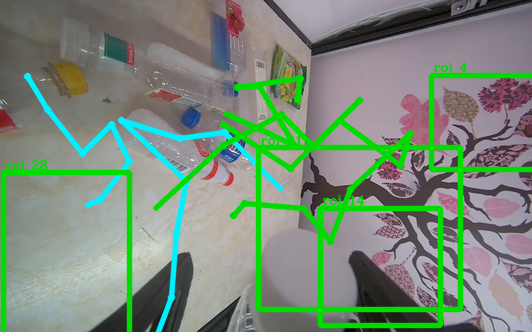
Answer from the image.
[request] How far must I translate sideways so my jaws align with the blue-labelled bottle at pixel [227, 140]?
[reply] 0.071 m to the left
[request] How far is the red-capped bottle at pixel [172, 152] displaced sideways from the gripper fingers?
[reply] 0.132 m to the left
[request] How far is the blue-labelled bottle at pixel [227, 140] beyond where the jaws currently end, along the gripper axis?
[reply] 0.255 m
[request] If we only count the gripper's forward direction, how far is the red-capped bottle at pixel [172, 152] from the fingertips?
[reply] 0.175 m
